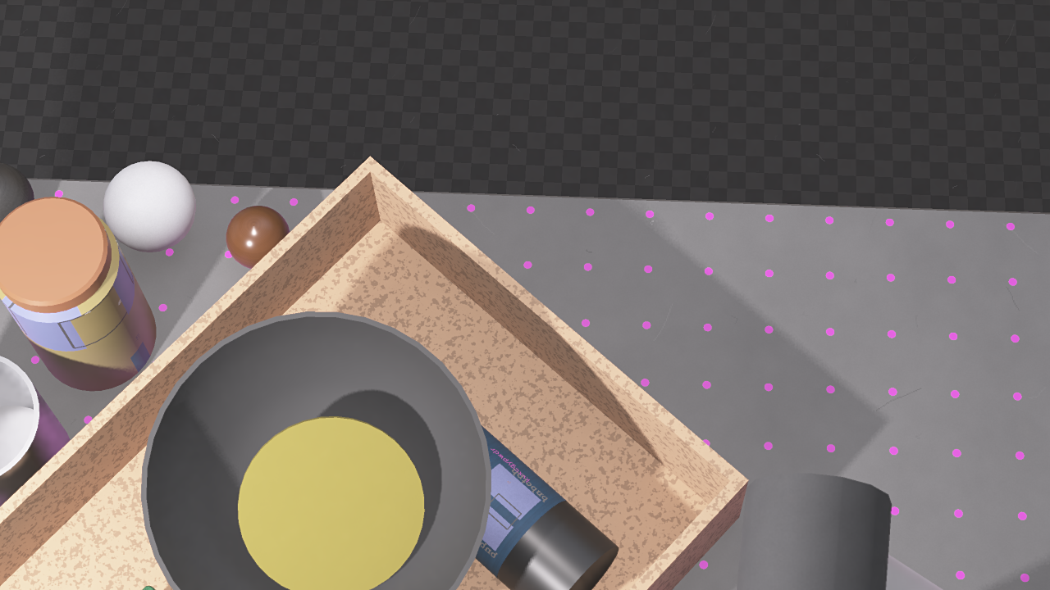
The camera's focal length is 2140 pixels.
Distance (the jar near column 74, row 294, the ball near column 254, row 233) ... 15 cm
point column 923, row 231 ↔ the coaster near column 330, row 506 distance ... 42 cm
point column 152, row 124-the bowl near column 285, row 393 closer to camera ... the bowl near column 285, row 393
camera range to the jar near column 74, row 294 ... 119 cm
